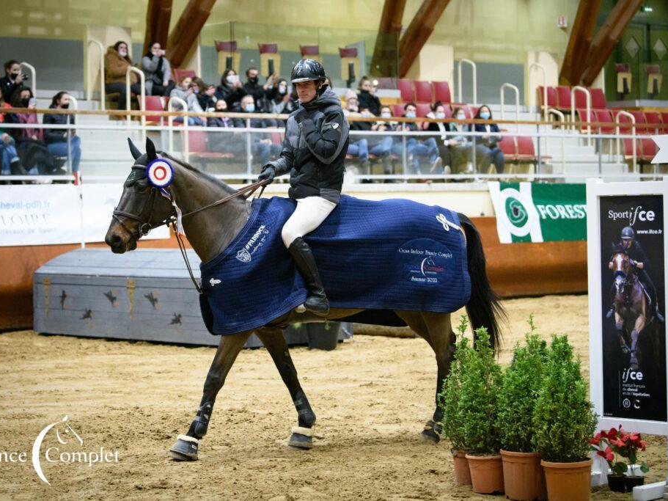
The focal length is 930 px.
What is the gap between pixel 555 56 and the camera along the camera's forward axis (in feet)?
74.8

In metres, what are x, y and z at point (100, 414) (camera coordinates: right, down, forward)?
(-1.75, 1.23, 6.96)

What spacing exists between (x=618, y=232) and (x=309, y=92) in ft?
7.16

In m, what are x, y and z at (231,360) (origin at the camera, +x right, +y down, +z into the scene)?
(-0.65, 0.69, 5.87)

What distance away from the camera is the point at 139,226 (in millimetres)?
5936

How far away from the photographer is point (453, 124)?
49.0ft

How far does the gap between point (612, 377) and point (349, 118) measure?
9033mm

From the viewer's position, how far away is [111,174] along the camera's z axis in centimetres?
1206

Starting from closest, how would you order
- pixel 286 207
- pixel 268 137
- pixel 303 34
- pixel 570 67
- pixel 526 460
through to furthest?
pixel 526 460
pixel 286 207
pixel 268 137
pixel 303 34
pixel 570 67

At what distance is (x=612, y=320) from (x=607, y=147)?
11531 millimetres

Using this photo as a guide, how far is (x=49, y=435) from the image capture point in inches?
244

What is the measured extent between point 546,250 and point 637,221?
10.5m

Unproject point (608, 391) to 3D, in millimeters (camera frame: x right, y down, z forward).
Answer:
(1487, 761, 5034)

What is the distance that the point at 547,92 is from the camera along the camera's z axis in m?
21.3

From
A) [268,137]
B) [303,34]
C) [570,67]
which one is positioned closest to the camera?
[268,137]

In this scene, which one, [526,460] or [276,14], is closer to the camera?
[526,460]

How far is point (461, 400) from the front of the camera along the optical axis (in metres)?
4.80

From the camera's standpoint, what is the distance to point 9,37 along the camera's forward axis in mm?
17099

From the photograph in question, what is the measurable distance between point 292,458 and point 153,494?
1.12 metres

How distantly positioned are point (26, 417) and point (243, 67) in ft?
36.8

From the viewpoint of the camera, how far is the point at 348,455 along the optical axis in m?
5.77

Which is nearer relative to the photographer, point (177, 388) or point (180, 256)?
point (177, 388)

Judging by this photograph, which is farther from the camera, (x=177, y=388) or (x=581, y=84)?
(x=581, y=84)
